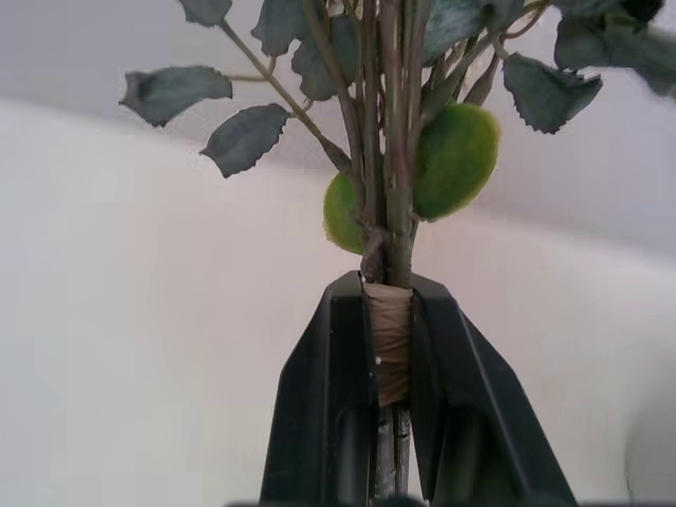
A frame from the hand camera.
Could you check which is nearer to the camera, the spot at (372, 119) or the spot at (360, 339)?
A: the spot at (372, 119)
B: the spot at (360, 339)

B

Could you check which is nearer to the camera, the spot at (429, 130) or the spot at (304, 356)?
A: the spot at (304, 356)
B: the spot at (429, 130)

A

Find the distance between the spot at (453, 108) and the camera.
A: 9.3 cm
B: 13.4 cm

A

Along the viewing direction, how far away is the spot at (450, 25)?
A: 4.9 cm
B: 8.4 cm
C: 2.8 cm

B

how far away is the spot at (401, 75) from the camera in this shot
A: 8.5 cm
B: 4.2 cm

A

